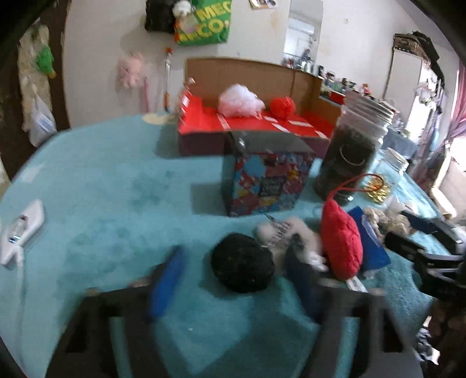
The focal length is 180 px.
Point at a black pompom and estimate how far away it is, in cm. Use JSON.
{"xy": [243, 267], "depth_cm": 9.9}
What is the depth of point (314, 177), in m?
0.224
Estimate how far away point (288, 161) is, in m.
0.126
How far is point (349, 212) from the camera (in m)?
0.164
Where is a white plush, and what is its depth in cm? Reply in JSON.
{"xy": [288, 234], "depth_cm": 13.6}
